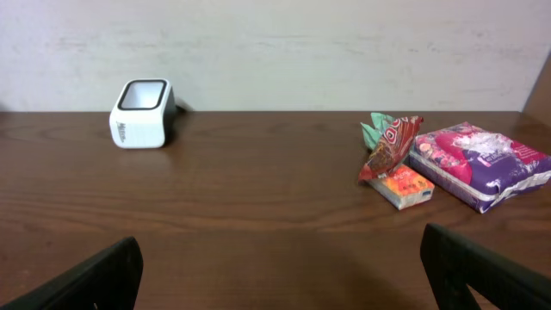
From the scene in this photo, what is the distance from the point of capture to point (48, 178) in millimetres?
406

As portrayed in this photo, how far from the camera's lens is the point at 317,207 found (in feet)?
1.162

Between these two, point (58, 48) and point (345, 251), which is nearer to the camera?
point (345, 251)

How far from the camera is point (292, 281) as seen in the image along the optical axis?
0.880ft

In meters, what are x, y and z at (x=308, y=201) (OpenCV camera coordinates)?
(0.046, 0.063, 0.364)

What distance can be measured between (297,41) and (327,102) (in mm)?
141

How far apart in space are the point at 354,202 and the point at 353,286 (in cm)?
12.1

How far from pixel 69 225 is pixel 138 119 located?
0.187 metres

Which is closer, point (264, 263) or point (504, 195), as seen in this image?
point (264, 263)

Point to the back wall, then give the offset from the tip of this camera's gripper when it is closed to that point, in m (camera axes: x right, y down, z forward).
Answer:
[343,43], offset (0.137, -0.247, 0.442)

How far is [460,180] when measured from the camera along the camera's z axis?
1.143 feet

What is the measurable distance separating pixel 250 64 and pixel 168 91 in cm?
16.9

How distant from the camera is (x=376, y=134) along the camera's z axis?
0.436 metres

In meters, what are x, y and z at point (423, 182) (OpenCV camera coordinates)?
(0.191, 0.036, 0.353)

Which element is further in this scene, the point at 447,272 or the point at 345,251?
the point at 345,251

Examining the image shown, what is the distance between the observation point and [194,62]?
1.834 ft

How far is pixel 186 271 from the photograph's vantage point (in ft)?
0.907

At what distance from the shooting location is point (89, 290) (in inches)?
2.62
